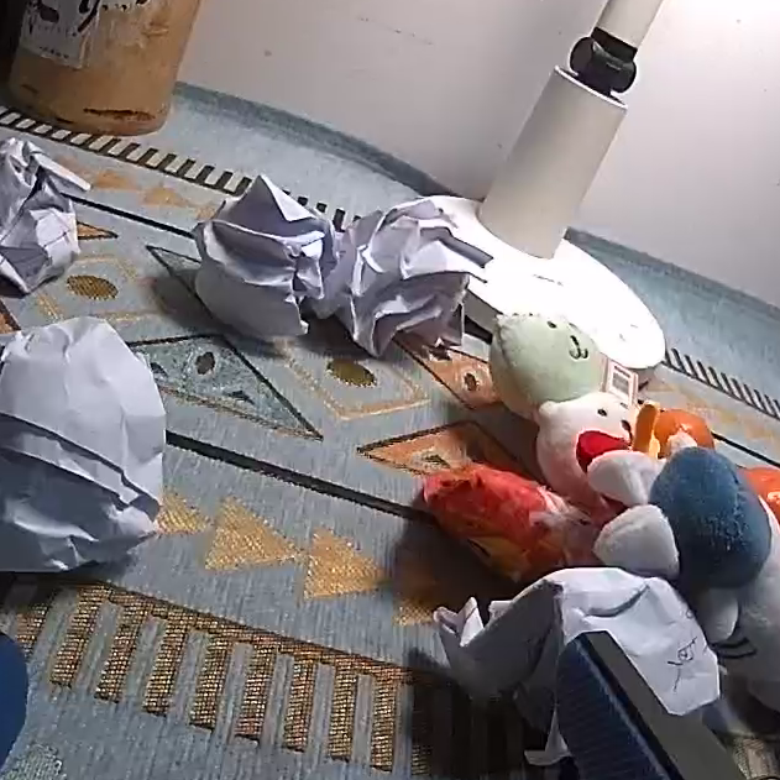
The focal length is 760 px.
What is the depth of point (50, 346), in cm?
15.7
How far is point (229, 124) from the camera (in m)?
0.45
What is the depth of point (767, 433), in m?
0.39
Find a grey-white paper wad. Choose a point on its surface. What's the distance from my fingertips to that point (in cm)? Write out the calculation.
Where the fingertips would meet: at (282, 629), depth ≈ 13.1 cm
Grey-white paper wad: at (61, 429), depth ≈ 15.2 cm
Forward = object depth - fingertip depth = 15.2 - 13.1 = 2.1 cm
Right of the fingertips ≈ -4.6 cm
Down from the fingertips ≈ -3.5 cm
Straight-line distance = √(forward² + right² + down²) = √(2.1² + (-4.6)² + (-3.5)²) = 6.1 cm
